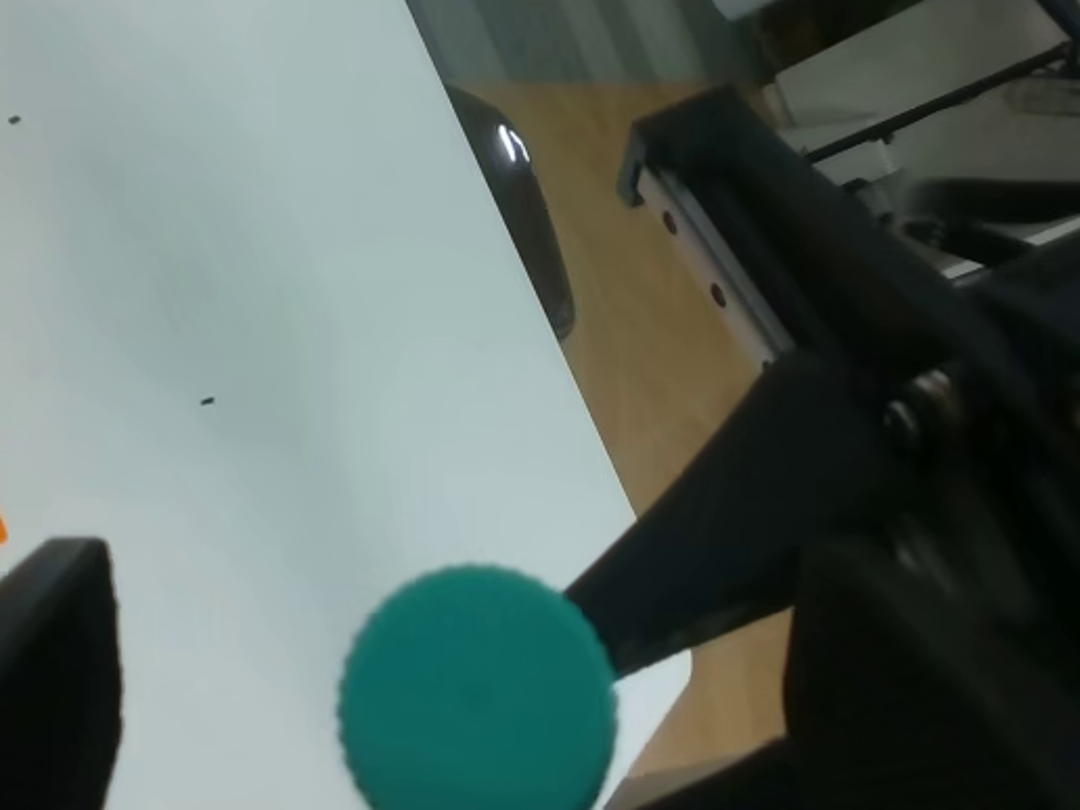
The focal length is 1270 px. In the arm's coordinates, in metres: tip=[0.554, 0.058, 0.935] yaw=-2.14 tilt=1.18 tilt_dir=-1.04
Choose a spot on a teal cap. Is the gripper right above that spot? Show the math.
Teal cap: pixel (478, 685)
Spot straight below the gripper: left of the image
Offset right in the image ≈ -0.016 m, ignoring height (the point only appears right of the landing spot because of the viewpoint)
Offset up in the image ≈ -0.012 m
Image right, in the arm's axes = (cos(yaw), sin(yaw)) = (cos(-2.14), sin(-2.14)) = (-0.539, -0.842)
Image up, in the arm's axes = (-sin(yaw), cos(yaw)) = (0.842, -0.539)
Move = offset right · image right + offset up · image up = -0.016 · (-0.539, -0.842) + (-0.012) · (0.842, -0.539) = (-0.001, 0.020) m
Goal = tip + move = (0.554, 0.058) + (-0.001, 0.020) = (0.553, 0.078) m
Length of the move = √((-0.001)² + 0.020²) = 0.02002 m
Lined up (within 0.02 m)? 0.02002 ≥ 0.02, so no
